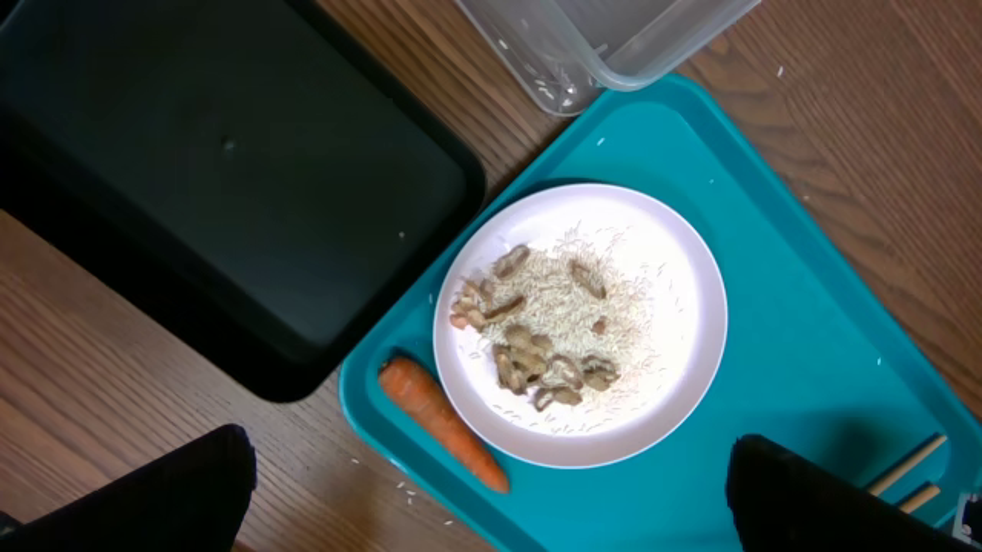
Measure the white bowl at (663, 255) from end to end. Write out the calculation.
Physical size ≈ 18.7 cm
Opposite edges: (434, 325), (726, 325)
Apparent size = 726 - 434 = 292 px
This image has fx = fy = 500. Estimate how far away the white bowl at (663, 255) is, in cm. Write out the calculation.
Depth = focal length * physical size / apparent size = 500 * 18.7 / 292 = 32.0 cm
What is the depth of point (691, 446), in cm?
35.7
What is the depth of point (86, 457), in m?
0.33
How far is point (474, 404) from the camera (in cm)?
32.7
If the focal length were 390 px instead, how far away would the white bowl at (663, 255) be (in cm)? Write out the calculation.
Depth = focal length * physical size / apparent size = 390 * 18.7 / 292 = 25.0 cm
